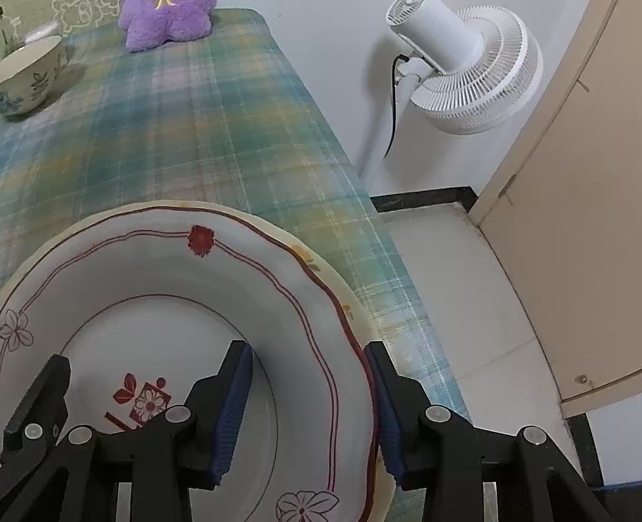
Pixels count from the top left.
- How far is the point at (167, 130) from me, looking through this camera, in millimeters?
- Roughly 245 mm.
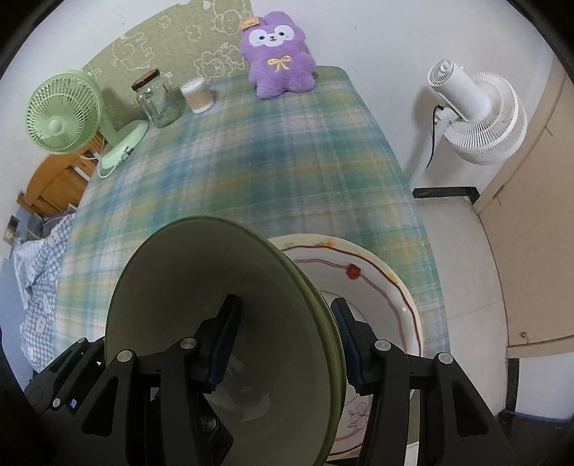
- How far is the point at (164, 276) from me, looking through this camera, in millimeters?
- Roughly 107 mm.
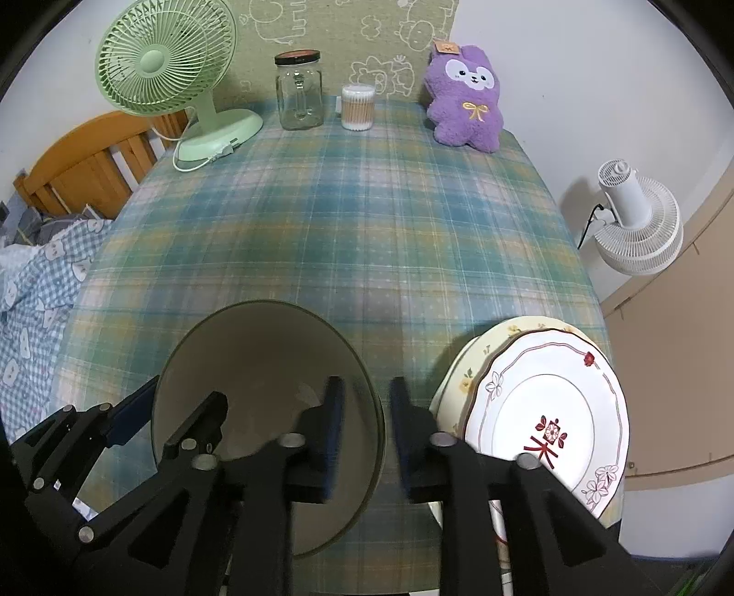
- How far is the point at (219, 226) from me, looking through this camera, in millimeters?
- Roughly 292 mm.
